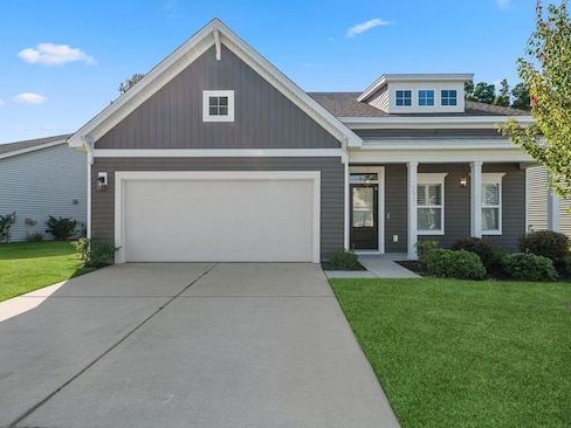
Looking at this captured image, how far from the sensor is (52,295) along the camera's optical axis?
7.10 m

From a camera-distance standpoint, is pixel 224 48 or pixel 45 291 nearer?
pixel 45 291

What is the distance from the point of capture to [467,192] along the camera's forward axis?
12.2m

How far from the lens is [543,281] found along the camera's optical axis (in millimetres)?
8039

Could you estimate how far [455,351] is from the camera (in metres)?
4.10

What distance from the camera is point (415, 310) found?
18.6ft

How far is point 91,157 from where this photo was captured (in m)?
10.3

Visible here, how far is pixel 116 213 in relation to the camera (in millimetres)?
10380

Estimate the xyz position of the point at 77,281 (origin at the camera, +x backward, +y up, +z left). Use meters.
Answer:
(-8.29, -1.41, 4.36)

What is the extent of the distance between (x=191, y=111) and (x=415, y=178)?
6.39 metres

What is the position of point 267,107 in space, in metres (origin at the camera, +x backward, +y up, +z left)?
(-10.23, 2.84, 0.47)

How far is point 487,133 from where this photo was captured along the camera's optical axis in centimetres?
1280

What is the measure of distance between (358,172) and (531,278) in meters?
5.73

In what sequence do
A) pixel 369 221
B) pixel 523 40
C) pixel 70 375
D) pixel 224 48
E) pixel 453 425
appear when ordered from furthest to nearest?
1. pixel 369 221
2. pixel 224 48
3. pixel 523 40
4. pixel 70 375
5. pixel 453 425

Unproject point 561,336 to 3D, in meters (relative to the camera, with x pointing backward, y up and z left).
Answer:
(-4.60, -1.48, -3.34)

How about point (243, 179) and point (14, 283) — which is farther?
point (243, 179)

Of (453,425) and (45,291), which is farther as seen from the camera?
(45,291)

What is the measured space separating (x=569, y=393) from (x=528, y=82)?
16.6ft

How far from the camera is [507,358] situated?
3.92m

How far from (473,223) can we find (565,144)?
5084mm

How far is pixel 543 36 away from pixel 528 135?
1.53 metres

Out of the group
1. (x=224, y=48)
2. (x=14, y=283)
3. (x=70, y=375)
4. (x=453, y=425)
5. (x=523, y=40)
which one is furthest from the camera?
(x=224, y=48)

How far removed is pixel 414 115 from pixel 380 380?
11520 millimetres
